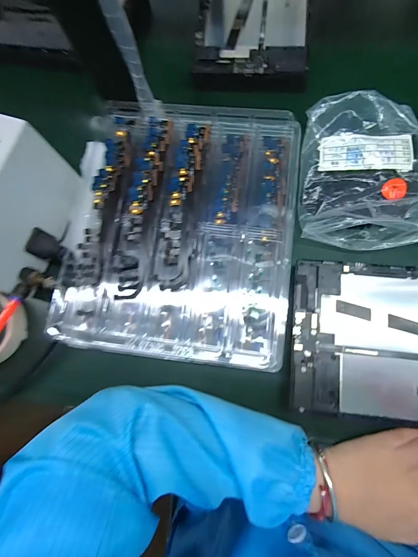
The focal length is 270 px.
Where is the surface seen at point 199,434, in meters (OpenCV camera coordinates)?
(-0.008, 0.131, 0.226)

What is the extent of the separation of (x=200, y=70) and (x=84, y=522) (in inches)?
17.85

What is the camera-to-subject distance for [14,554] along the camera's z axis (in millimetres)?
156

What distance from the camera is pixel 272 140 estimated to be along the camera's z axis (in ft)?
0.999

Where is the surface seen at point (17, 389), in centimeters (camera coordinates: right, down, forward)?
(-20.9, 12.2, 30.3)

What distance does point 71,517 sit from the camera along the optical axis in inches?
6.86

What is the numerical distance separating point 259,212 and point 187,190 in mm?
80

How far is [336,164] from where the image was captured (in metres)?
0.300

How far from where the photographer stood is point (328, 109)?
0.296m

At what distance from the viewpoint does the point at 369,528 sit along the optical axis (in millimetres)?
215

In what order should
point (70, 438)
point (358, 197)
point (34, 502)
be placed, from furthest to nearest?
point (358, 197)
point (70, 438)
point (34, 502)

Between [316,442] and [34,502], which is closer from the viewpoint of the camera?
[34,502]

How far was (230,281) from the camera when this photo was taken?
27.9cm

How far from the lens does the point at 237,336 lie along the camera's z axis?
282 millimetres

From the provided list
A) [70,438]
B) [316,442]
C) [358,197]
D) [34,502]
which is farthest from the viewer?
[358,197]

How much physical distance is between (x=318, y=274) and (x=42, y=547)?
28.6 centimetres

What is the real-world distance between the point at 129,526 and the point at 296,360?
0.597 feet

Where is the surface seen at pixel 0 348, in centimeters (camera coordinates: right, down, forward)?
(-22.3, 7.6, 30.0)

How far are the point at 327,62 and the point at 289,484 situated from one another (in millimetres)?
1255

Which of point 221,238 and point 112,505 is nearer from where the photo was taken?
point 112,505

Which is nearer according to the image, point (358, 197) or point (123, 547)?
point (123, 547)

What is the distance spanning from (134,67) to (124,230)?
163 millimetres

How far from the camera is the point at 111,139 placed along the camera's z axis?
0.308 m
